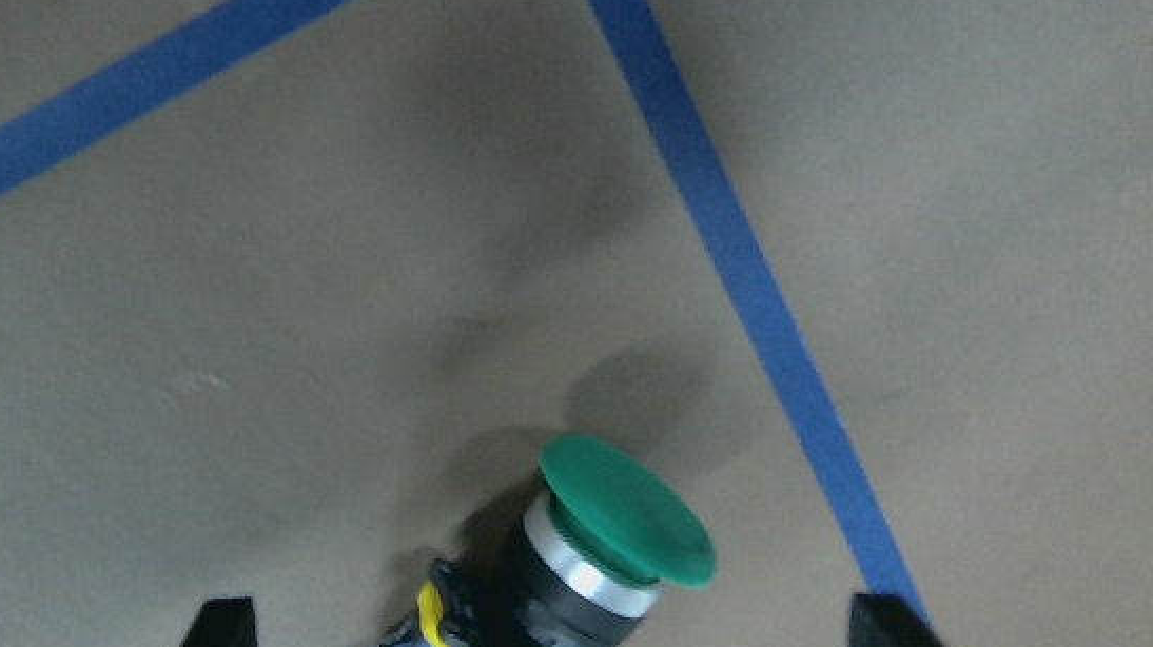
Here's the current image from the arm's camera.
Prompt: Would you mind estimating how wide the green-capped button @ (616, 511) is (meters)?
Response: 0.019 meters.

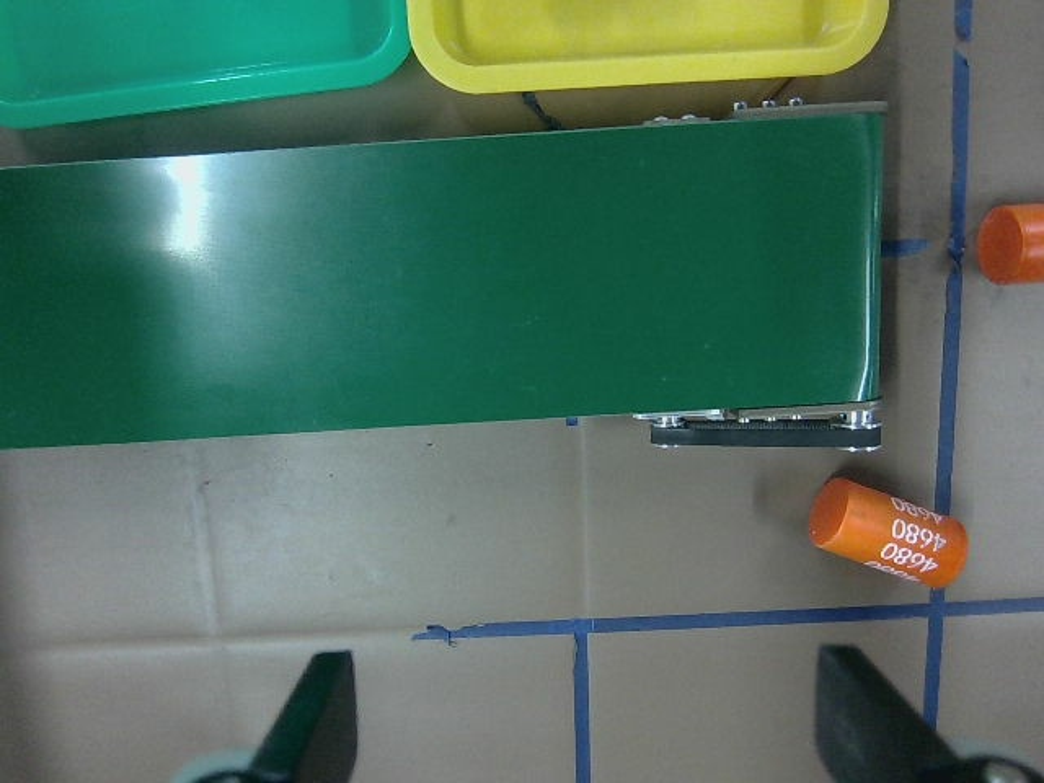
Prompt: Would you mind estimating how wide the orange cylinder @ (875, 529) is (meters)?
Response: 0.044 meters.

